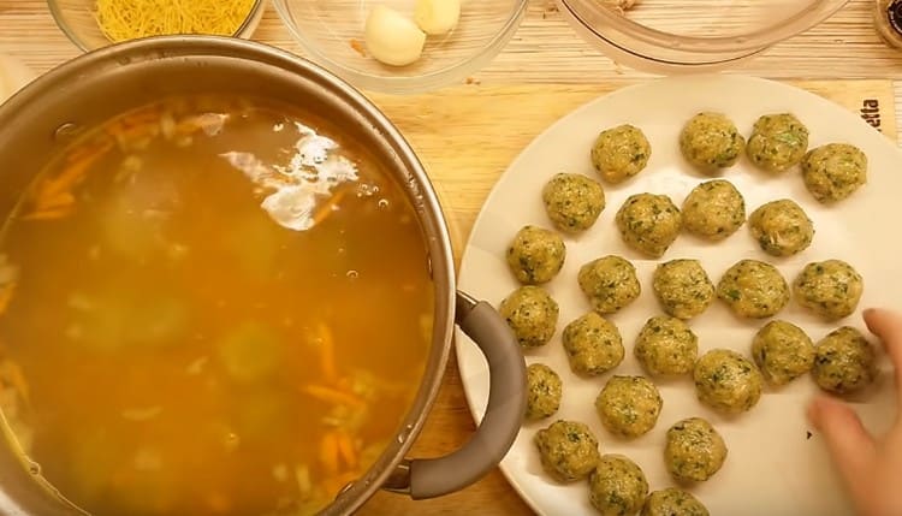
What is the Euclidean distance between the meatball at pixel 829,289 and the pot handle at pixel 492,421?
Around 22.3 centimetres
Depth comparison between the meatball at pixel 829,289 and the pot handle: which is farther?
The meatball
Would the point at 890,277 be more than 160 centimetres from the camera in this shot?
No
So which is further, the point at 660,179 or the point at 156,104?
The point at 660,179
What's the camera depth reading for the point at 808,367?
Around 69.5 centimetres
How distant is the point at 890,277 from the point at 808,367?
Around 7.1 centimetres
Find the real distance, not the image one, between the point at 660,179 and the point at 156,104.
Around 27.6 centimetres
